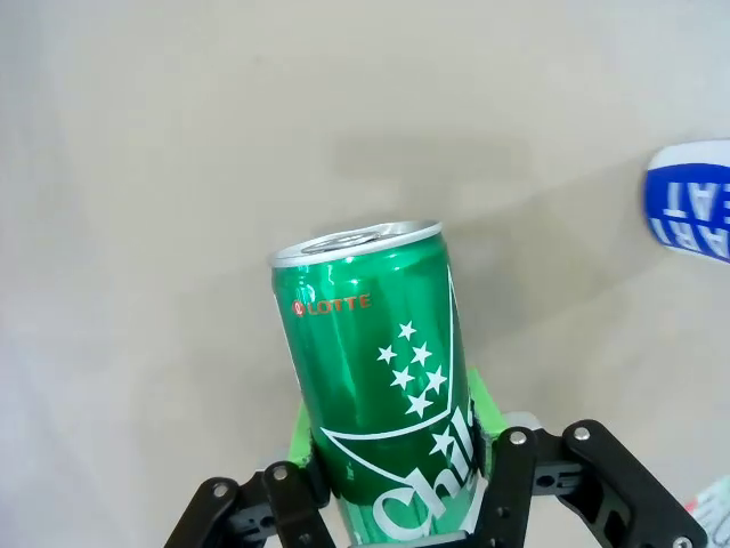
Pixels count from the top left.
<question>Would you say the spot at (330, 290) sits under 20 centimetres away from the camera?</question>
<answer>yes</answer>
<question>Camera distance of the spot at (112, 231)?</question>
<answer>17.4 centimetres</answer>
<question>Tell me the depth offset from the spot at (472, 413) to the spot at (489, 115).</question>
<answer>3.6 centimetres</answer>
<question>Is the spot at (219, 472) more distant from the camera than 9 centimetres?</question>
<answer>yes</answer>
